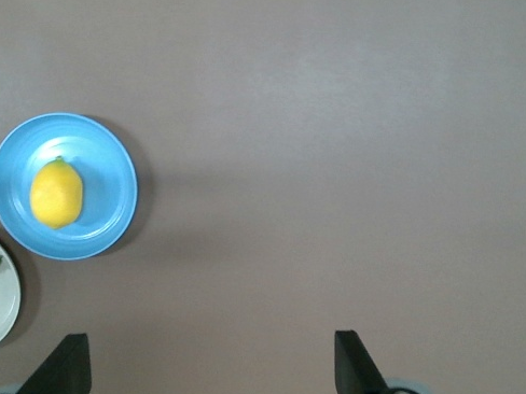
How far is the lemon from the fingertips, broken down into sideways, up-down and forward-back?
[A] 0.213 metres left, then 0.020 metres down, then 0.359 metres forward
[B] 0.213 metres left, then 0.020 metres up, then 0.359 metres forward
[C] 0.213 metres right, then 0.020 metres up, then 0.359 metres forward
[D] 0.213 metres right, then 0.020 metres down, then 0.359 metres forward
[B] 0.213 metres left, then 0.020 metres up, then 0.359 metres forward
